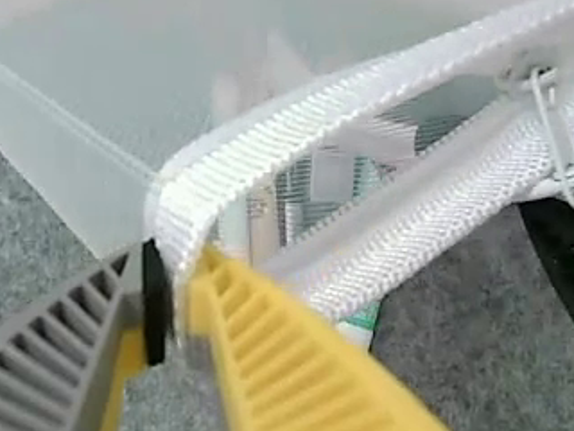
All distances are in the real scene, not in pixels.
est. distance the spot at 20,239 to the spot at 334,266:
19 centimeters
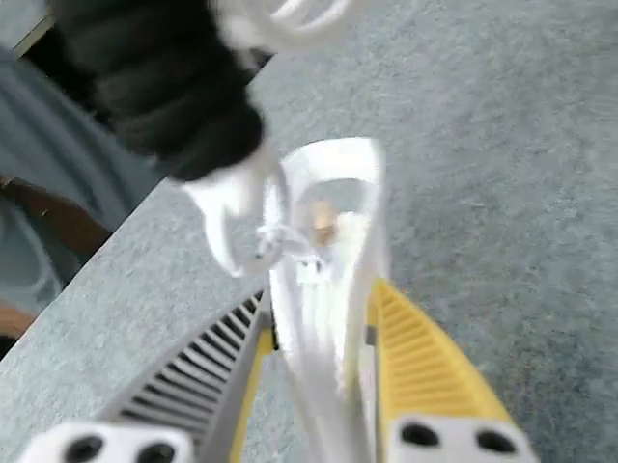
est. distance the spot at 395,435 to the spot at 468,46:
43 centimeters
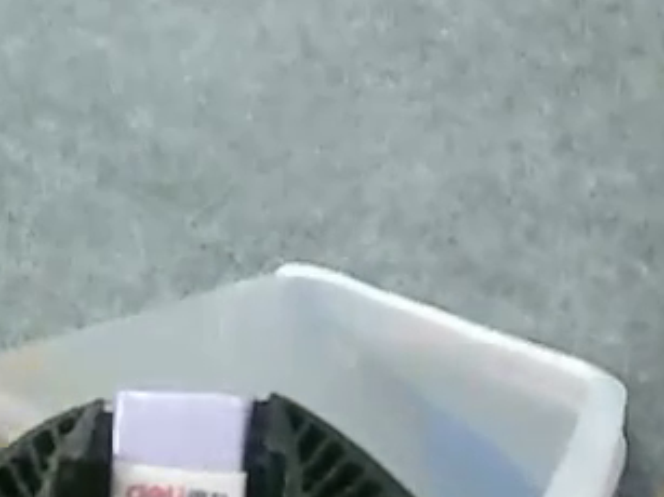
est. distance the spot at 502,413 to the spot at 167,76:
20 centimeters
